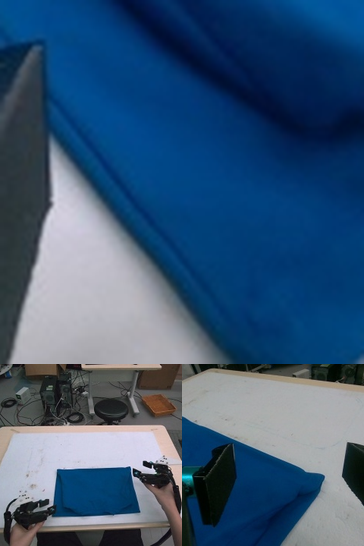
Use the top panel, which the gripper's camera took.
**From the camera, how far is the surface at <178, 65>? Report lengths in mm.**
approx. 157 mm

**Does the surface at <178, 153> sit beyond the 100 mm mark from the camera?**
yes

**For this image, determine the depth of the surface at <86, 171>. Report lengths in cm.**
approx. 13.6 cm

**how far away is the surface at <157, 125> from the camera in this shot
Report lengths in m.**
approx. 0.143 m

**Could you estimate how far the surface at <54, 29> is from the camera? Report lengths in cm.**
approx. 14.3 cm

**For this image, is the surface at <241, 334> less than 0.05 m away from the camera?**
no

